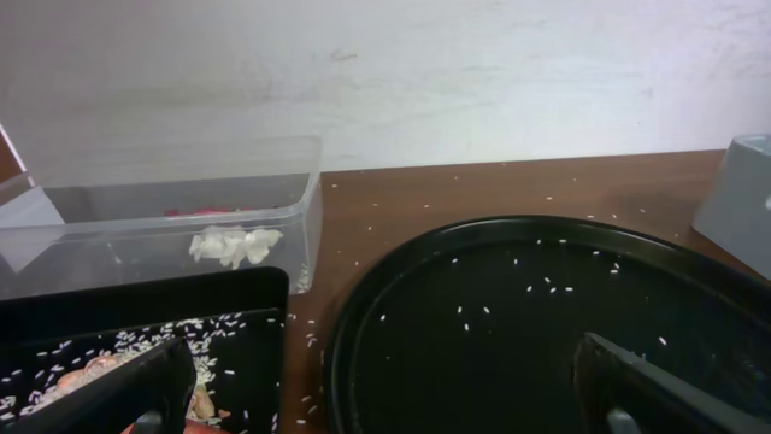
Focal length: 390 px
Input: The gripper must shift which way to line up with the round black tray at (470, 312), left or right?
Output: right
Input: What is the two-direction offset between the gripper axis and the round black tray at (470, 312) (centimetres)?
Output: 7.3 cm right, 14.9 cm down
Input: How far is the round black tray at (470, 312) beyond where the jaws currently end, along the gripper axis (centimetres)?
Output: around 19.6 cm
